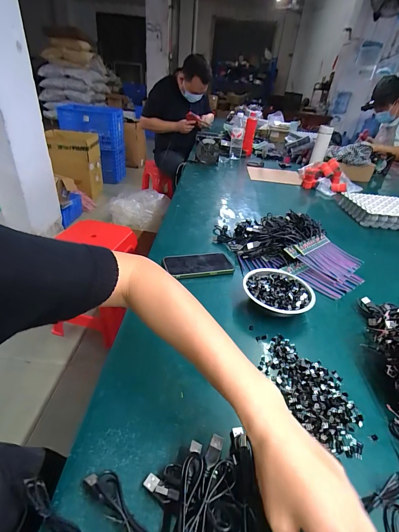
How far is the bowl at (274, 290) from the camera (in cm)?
51.4
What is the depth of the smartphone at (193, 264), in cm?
60.1
